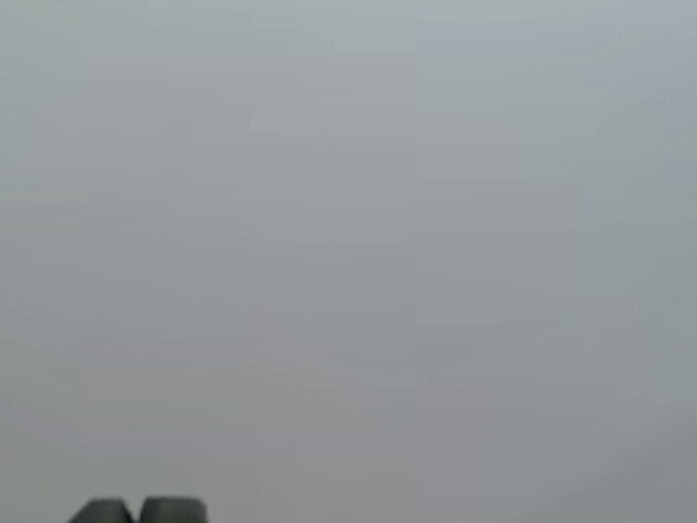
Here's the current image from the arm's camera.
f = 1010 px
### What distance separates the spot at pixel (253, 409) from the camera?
Roughly 31.1cm.

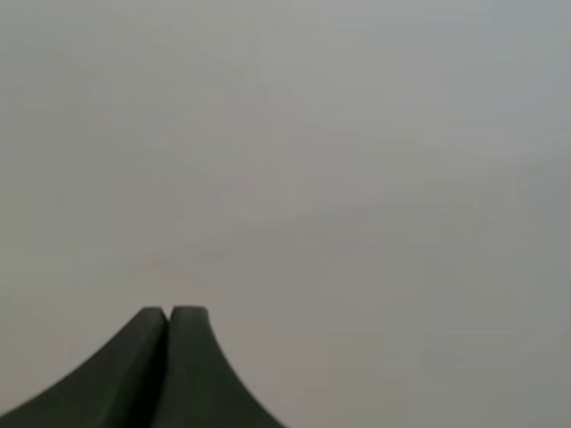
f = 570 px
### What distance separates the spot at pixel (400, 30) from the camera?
Roughly 27.1cm.

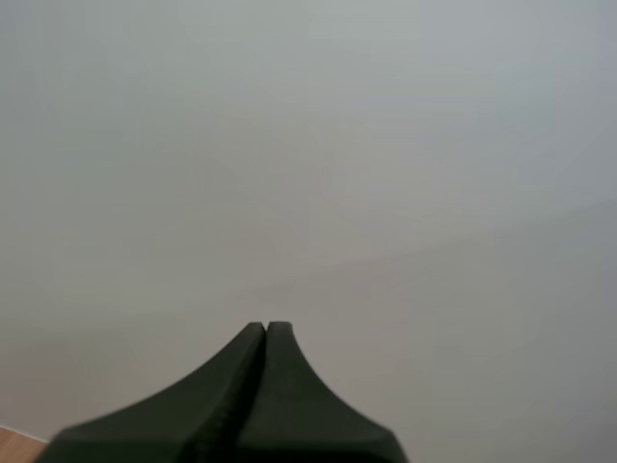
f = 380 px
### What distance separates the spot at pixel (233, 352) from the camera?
Roughly 8.9cm.

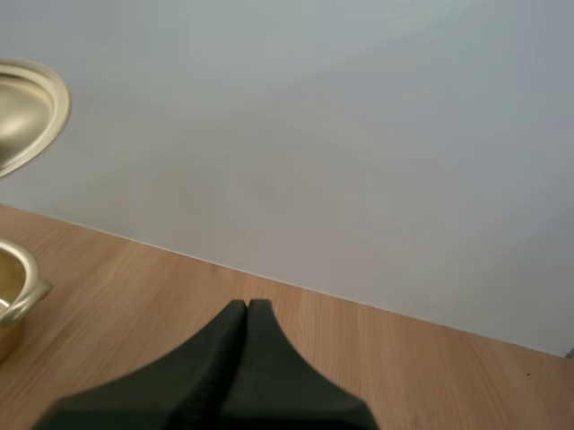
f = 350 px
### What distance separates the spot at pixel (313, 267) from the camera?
Roughly 49.4cm.

